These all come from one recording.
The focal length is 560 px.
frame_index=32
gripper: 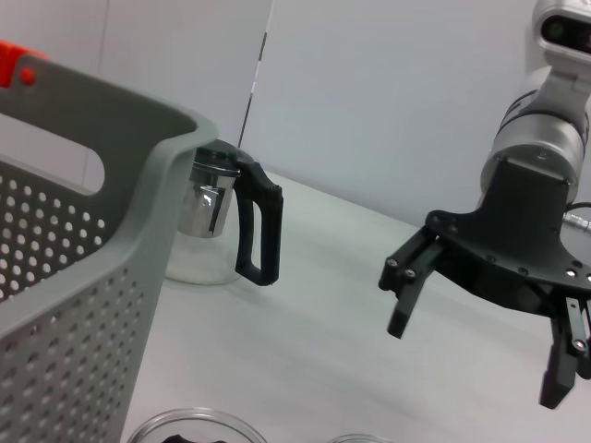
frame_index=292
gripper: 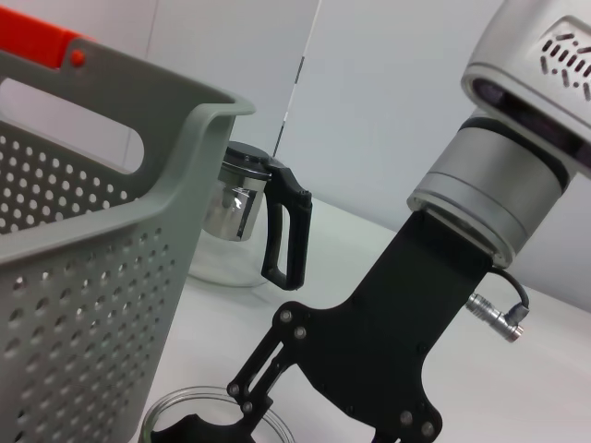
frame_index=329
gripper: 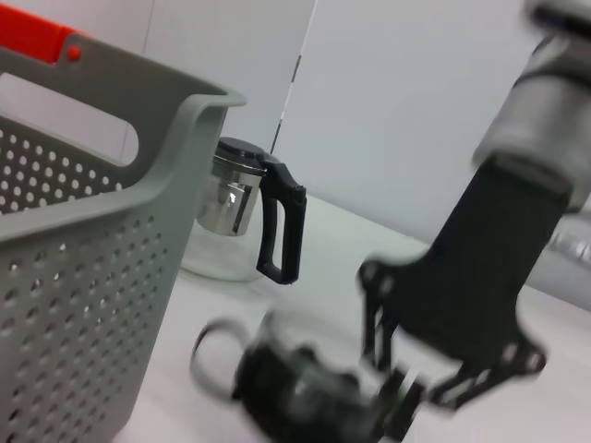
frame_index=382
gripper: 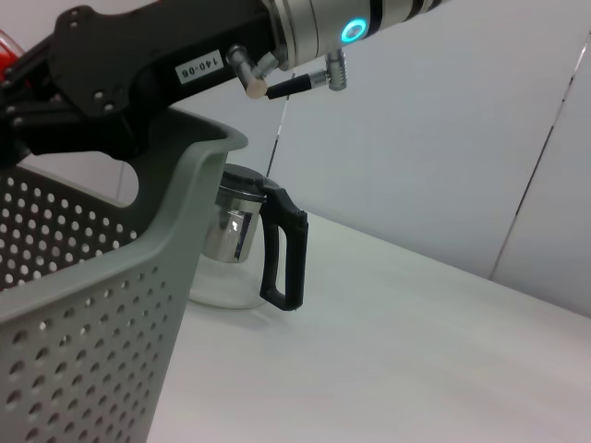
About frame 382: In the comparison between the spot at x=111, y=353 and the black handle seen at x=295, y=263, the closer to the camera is the spot at x=111, y=353.
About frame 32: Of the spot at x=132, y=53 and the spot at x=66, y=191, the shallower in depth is the spot at x=66, y=191.
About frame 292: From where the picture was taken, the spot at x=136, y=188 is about 313 mm away.
